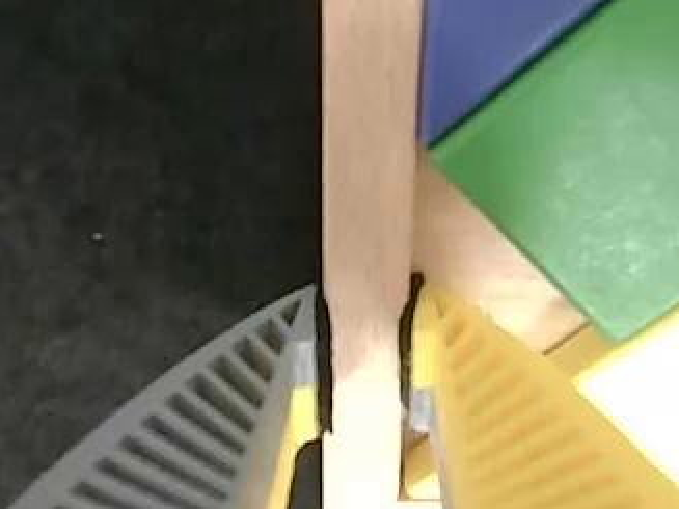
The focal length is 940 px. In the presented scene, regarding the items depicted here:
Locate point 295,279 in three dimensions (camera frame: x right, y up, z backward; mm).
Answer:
(-5, -3, -113)

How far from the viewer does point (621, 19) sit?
3.64 inches

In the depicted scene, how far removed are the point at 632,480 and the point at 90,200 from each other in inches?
2.57

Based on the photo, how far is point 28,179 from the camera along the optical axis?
108 millimetres

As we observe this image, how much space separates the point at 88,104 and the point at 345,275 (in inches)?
1.36

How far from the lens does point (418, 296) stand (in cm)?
11.5

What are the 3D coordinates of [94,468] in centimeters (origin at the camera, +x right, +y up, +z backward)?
(-2.3, -2.0, -9.4)

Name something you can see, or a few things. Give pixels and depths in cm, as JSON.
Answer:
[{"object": "green square", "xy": [642, 152], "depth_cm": 10.0}]

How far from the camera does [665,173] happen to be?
101 mm

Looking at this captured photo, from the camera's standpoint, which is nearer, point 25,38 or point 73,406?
point 25,38

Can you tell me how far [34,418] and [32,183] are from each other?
3.4 centimetres

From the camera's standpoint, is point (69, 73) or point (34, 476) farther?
point (34, 476)

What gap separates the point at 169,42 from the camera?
0.100m

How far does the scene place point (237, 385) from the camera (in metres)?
0.107

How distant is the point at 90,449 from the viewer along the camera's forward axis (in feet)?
0.315

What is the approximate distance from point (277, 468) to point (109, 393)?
0.031 meters

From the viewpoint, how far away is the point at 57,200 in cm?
10.9
